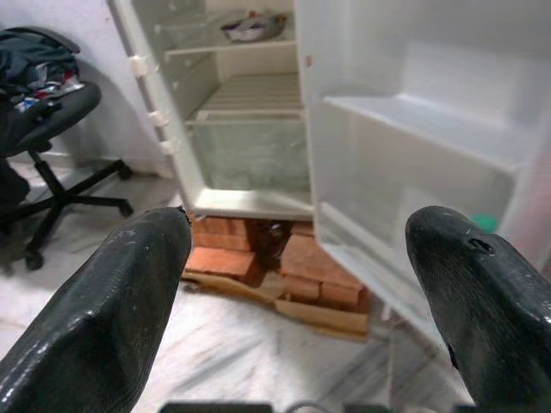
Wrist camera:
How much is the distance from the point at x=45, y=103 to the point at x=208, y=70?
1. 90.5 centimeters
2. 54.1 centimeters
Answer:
2
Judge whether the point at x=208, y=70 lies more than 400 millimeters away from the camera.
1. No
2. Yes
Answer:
2
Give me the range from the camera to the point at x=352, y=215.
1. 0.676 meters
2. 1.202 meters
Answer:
1
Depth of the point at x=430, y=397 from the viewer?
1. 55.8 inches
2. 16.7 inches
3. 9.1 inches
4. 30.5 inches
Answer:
4
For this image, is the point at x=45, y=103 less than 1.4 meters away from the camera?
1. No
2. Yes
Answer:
2
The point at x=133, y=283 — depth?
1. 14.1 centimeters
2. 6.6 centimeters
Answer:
2
